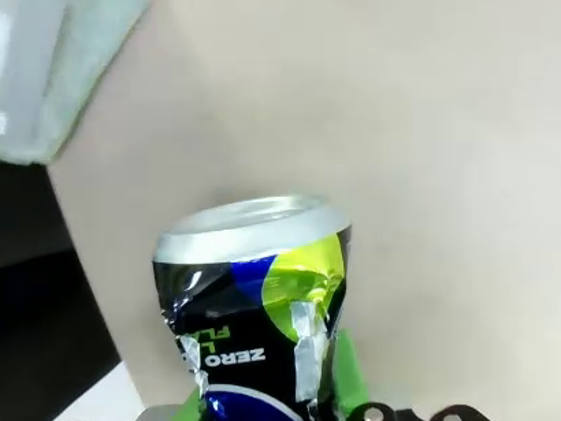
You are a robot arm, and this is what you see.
Is the crushed can at <252, 278> nearer than 200 mm to the camera or not?
Answer:
Yes.
From the camera, how far is the spot at pixel <237, 127>? I need it in millimetres.
Answer:
201 mm.
Give me the depth of the spot at pixel <10, 25>. I need it in millimetres.
Answer:
150 mm.
Could you figure out which of the spot at pixel <522, 136> and the spot at pixel <88, 105> is farther away?
Answer:
The spot at pixel <88, 105>.
By what amount is the spot at pixel <242, 186> deeper than the spot at pixel <297, 336>? I need it in millimetres.
Answer:
88 mm.
Give me the depth of the spot at pixel <531, 353>. I need it in millimetres.
Answer:
188 mm.
need distance the crushed can at <252, 278> to the spot at pixel <10, 25>
I need it in millimetres.
Answer:
127 mm.
